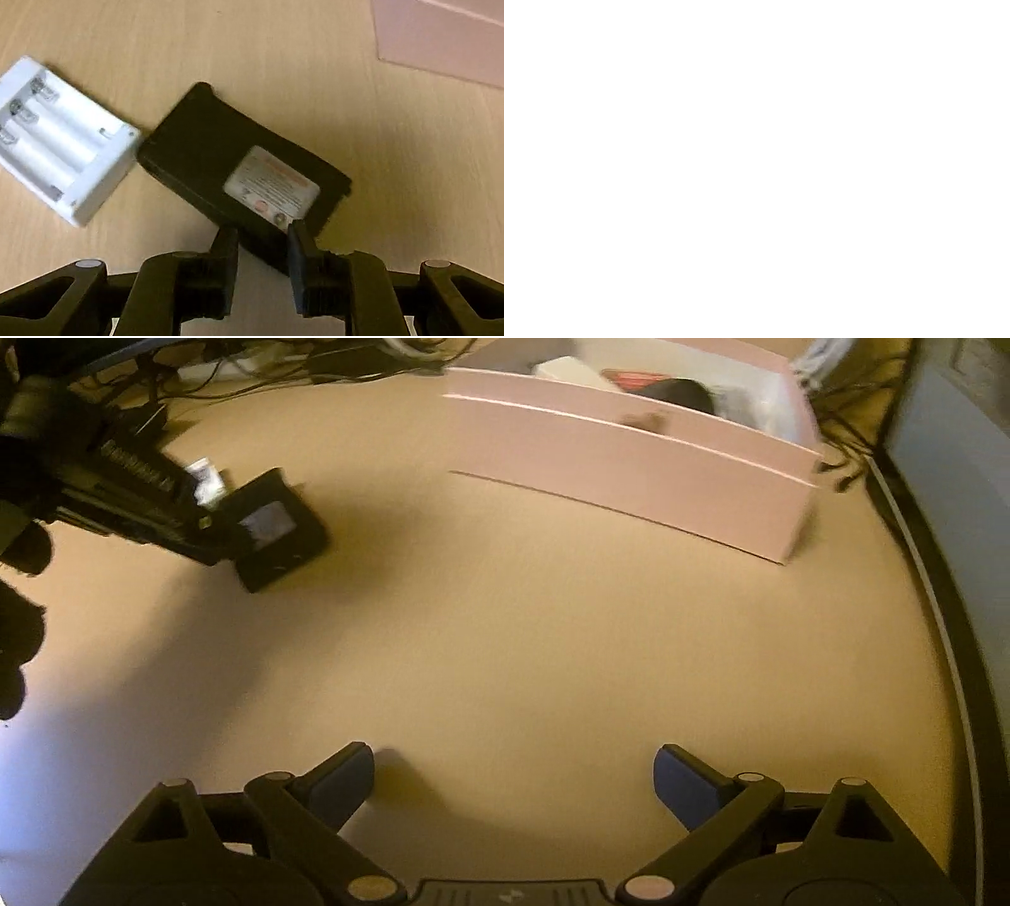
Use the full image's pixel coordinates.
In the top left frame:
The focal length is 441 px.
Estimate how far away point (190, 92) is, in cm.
20.4
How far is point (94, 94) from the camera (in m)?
0.211
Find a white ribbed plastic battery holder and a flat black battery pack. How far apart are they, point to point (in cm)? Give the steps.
White ribbed plastic battery holder: pixel (51, 140), depth ~ 18.3 cm
Flat black battery pack: pixel (242, 166), depth ~ 19.0 cm
Offset across the image ~ 8.7 cm
Depth offset = 19.0 - 18.3 = 0.7 cm
Distance = sqrt(offset across the image**2 + depth offset**2) = sqrt(8.7**2 + 0.7**2) = 8.7 cm
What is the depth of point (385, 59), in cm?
24.9
